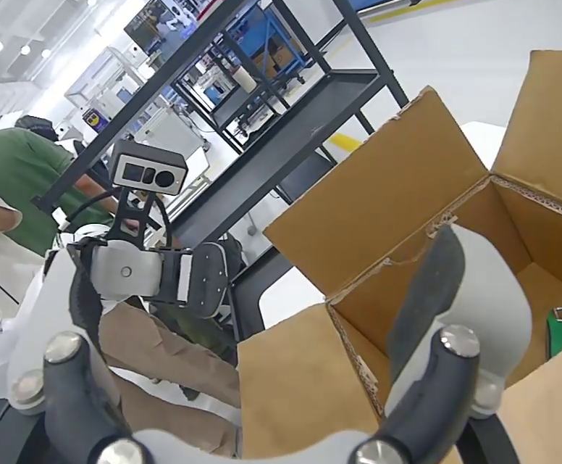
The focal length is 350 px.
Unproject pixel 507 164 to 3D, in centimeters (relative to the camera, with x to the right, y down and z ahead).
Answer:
(23.0, -6.4, 35.4)

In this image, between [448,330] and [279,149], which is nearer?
[448,330]

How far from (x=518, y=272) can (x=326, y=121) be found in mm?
505

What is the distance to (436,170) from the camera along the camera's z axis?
0.392 metres

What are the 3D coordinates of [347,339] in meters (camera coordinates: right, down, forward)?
(0.068, 0.113, 0.367)

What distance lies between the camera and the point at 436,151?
15.24 inches

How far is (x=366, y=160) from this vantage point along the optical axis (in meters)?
0.393

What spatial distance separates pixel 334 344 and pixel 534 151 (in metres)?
0.264

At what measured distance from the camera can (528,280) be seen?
429 mm

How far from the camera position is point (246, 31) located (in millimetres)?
3008

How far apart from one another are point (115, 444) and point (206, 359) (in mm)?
1245

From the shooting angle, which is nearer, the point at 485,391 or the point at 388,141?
the point at 485,391

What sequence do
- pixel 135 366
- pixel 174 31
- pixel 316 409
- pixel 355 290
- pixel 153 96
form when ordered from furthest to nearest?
pixel 174 31 → pixel 135 366 → pixel 153 96 → pixel 355 290 → pixel 316 409

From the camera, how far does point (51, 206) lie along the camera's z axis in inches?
29.05

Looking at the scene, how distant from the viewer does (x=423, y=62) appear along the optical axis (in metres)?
2.174

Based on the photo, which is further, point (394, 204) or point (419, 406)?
point (394, 204)

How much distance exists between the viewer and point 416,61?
224.1cm

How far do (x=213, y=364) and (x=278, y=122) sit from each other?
0.829 m

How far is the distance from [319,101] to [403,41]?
2160mm

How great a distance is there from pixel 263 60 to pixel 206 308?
127.76 inches

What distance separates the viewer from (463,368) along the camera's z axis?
0.237ft

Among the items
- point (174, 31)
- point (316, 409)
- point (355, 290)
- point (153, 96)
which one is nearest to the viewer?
point (316, 409)

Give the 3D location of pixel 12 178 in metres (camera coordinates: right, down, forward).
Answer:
(-0.842, -0.157, 1.062)
